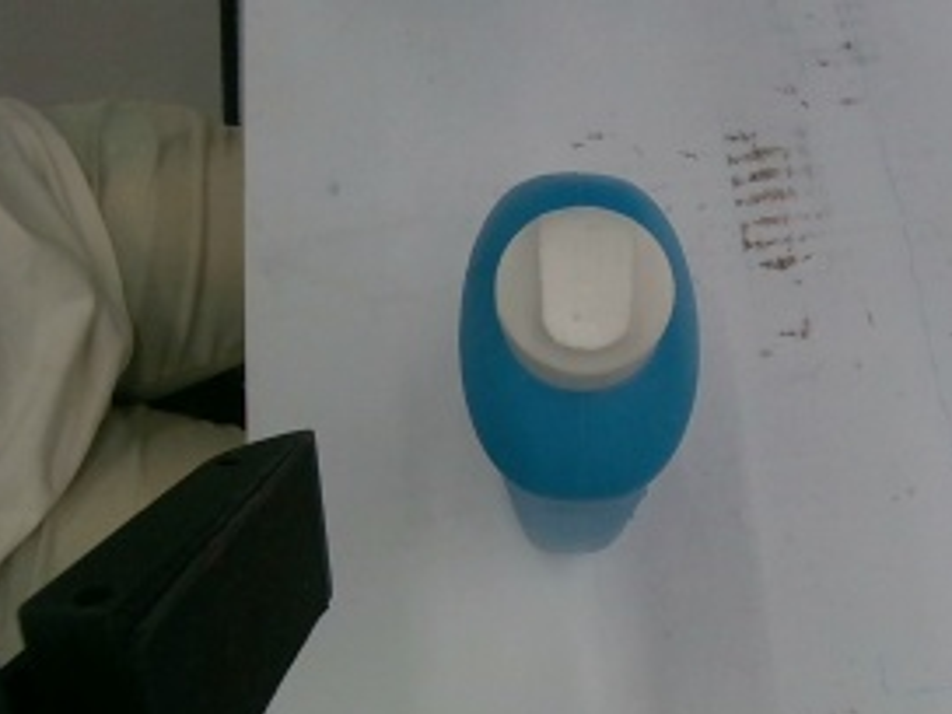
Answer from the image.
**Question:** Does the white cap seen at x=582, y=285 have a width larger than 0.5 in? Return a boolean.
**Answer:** true

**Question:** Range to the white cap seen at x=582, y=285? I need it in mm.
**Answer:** The depth of the white cap seen at x=582, y=285 is 129 mm.

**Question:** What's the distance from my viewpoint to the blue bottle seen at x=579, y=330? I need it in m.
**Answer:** The blue bottle seen at x=579, y=330 has a depth from the camera of 0.129 m.

